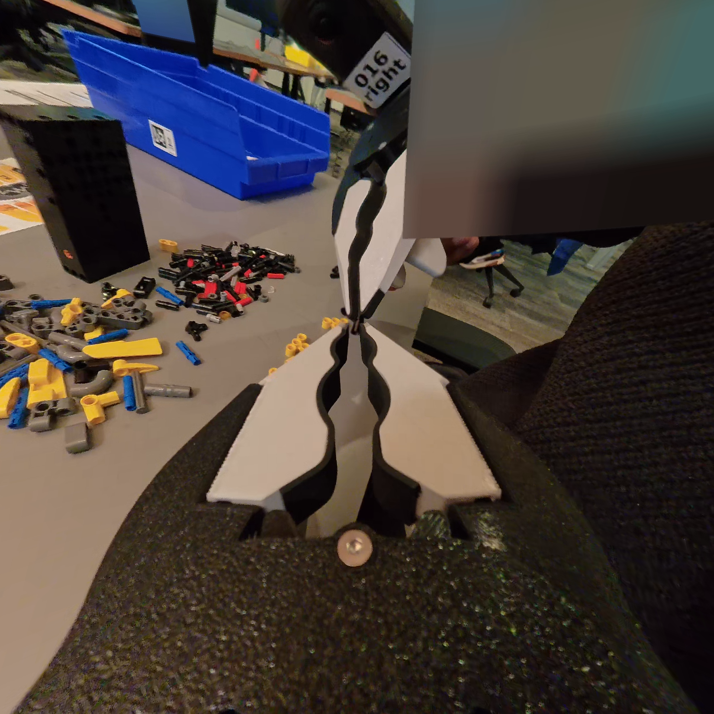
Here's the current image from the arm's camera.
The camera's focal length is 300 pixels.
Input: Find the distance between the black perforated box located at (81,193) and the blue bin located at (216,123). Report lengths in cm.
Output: The black perforated box located at (81,193) and the blue bin located at (216,123) sit about 22.8 cm from each other.
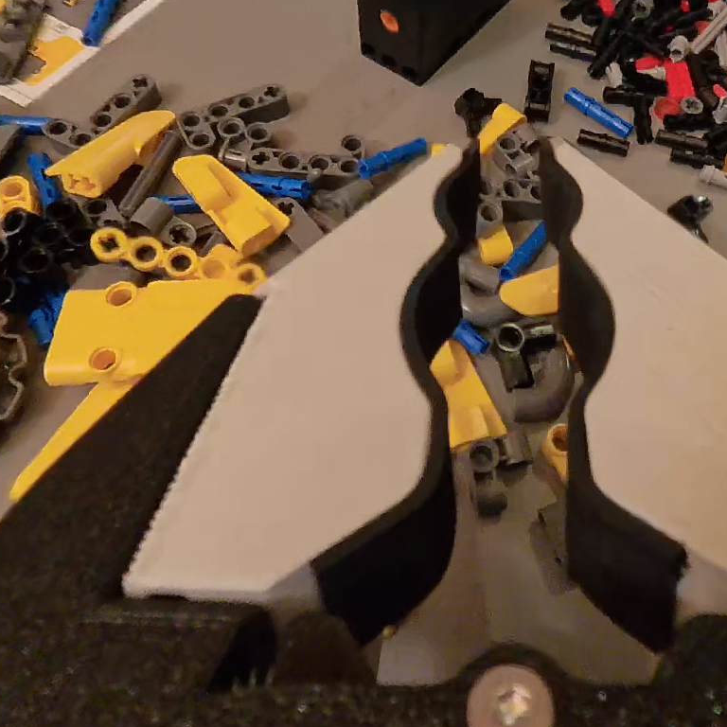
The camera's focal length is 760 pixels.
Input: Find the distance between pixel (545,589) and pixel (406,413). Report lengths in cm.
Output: Pixel (545,589) and pixel (406,413) sit about 10.5 cm from each other.
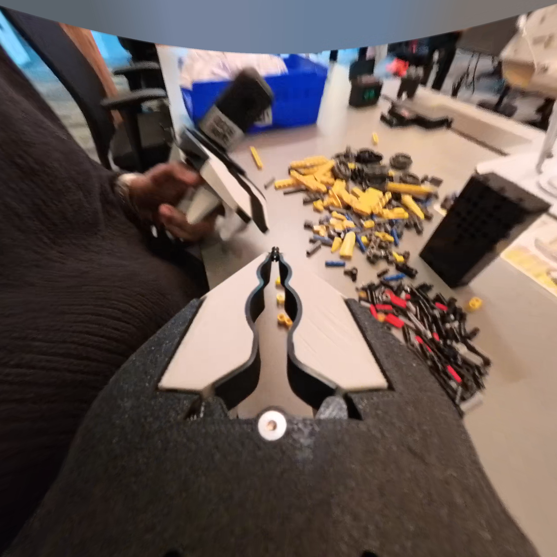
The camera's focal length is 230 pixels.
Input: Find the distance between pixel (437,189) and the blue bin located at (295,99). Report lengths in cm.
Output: Pixel (437,189) and the blue bin located at (295,99) sit about 34.4 cm from each other.
